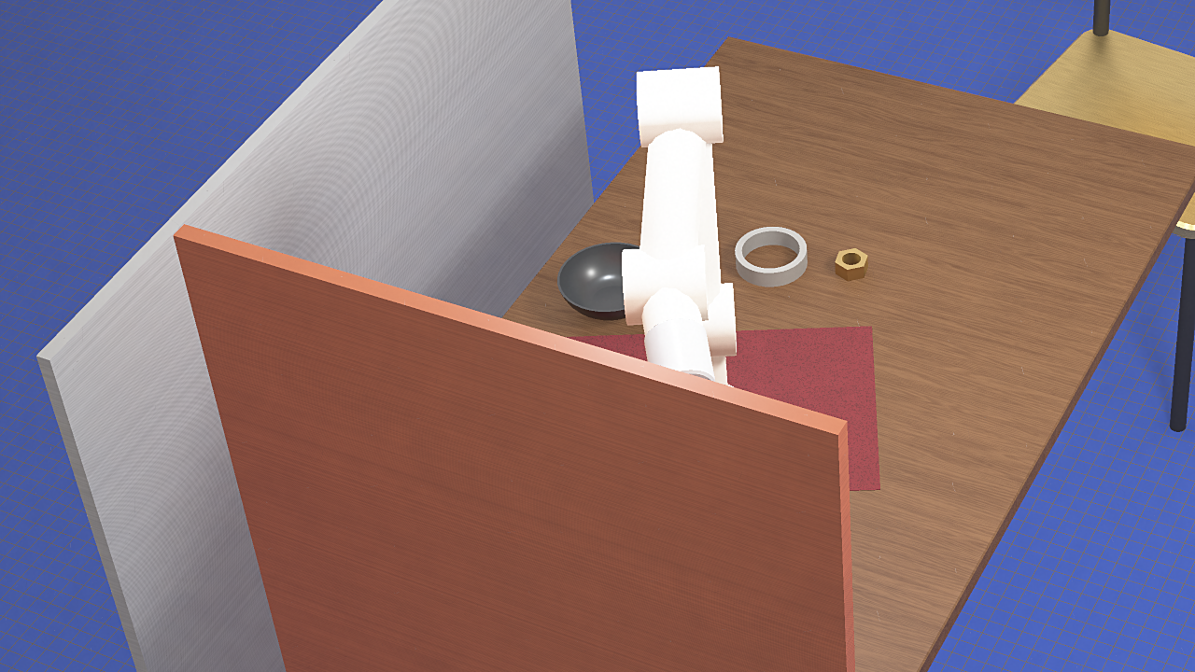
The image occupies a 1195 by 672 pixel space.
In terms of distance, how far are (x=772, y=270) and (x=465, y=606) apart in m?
0.74

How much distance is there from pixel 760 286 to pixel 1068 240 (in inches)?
16.11

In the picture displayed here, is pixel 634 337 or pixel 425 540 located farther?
pixel 634 337

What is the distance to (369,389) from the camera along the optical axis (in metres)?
2.64

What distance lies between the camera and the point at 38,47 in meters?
5.58

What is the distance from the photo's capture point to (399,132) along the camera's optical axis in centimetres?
352.6

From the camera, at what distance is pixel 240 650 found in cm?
351.2

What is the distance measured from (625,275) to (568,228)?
1217mm

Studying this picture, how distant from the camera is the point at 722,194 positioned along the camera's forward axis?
348.6 centimetres

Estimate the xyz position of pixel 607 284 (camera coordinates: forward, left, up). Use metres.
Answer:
(3.362, -0.013, 0.068)

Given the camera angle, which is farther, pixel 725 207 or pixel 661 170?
pixel 725 207

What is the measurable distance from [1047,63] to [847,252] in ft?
6.60

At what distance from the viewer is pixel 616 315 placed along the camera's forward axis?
3271 millimetres

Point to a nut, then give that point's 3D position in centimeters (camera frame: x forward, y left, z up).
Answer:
(847,267), at (332.0, -32.4, 8.9)

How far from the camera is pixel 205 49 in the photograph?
18.098ft

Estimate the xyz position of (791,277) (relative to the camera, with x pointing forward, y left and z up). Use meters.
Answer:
(3.333, -0.252, 0.076)

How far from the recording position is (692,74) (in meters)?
2.89

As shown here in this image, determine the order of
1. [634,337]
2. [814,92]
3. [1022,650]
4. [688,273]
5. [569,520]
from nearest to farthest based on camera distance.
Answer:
[569,520]
[688,273]
[634,337]
[814,92]
[1022,650]
